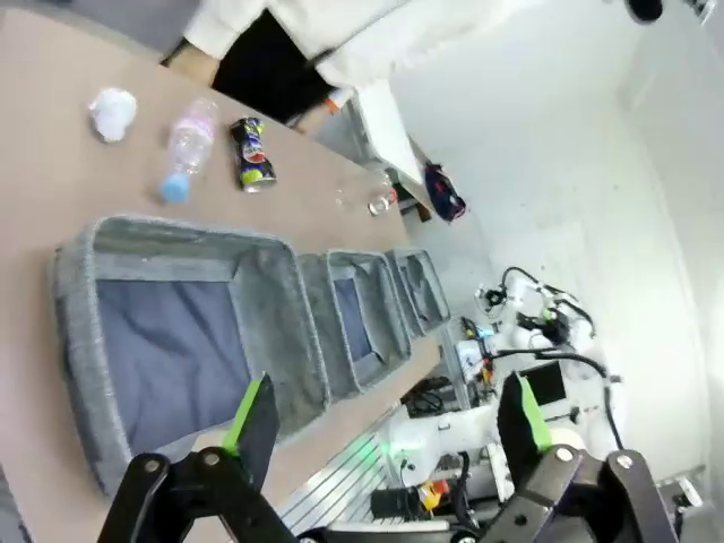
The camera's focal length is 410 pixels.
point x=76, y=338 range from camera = 9.8 in
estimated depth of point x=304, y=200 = 29.7 in
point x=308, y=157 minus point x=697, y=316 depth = -80.4 in
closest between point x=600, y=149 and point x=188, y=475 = point x=188, y=475
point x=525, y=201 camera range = 142.3 in
